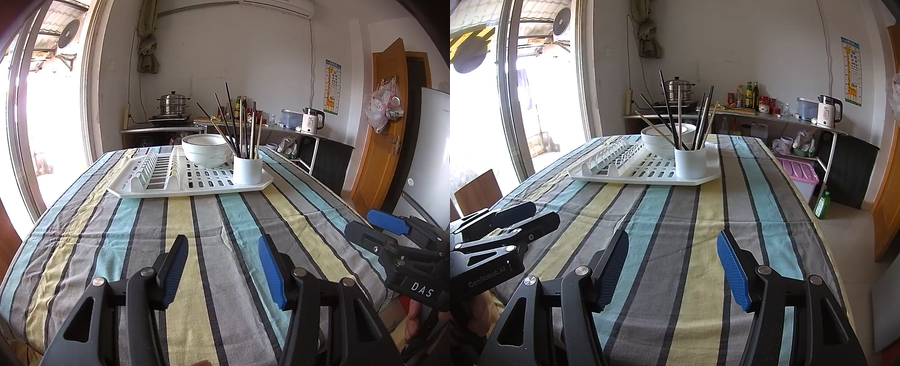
- depth of the white dish rack tray @ (703, 180): 36.0 centimetres
- depth diff the pink-lidded bin @ (799, 171) - the white cup @ (691, 163): 88.2 centimetres
- distance camera to point (715, 102): 163.2 centimetres
- lens-to-point (718, 198) distance: 33.4 centimetres
- point (554, 133) z-depth: 280.1 centimetres
- camera-to-point (646, 196) distance: 35.0 centimetres
- distance from camera to point (633, 262): 21.5 centimetres
- depth reading for point (523, 150): 84.0 centimetres
